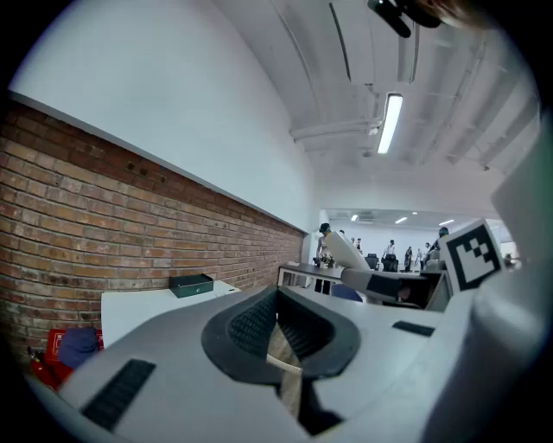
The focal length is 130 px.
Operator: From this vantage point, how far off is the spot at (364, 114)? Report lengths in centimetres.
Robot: The camera is 157.6 cm from the spot at (364, 114).
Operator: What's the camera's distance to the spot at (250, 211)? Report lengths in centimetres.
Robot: 132.7 cm, roughly.
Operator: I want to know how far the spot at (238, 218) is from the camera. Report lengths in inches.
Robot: The depth is 46.2 in.
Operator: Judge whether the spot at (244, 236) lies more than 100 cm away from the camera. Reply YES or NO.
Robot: YES
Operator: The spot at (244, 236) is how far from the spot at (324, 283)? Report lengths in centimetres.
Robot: Somewhere around 217.2 cm.
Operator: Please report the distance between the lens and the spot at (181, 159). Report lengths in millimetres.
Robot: Roughly 553 mm.
